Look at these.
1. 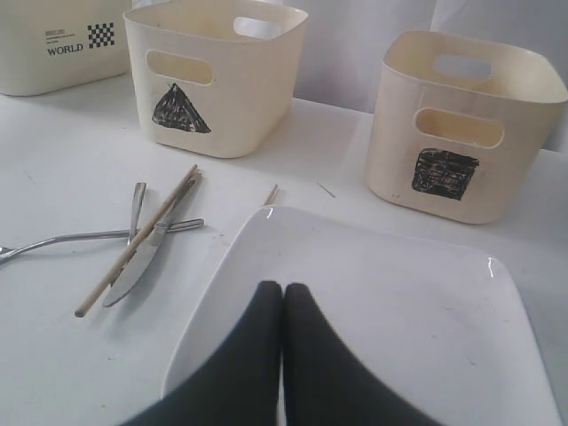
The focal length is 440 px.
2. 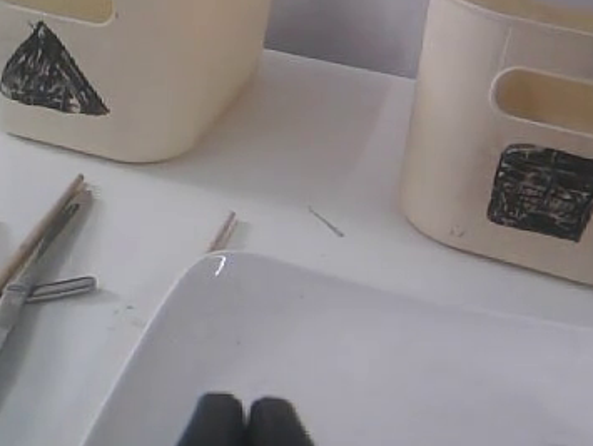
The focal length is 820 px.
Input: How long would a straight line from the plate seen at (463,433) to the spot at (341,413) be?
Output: 0.054 m.
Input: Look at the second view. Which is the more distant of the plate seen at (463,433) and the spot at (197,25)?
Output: The spot at (197,25).
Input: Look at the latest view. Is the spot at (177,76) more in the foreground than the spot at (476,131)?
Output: No.
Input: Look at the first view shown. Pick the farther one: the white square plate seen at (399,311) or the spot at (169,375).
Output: The white square plate seen at (399,311).
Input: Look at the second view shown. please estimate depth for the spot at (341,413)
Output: 0.367 m.
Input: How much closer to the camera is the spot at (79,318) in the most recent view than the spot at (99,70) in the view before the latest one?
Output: 0.300 m.
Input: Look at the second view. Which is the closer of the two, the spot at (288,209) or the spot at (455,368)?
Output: The spot at (455,368).
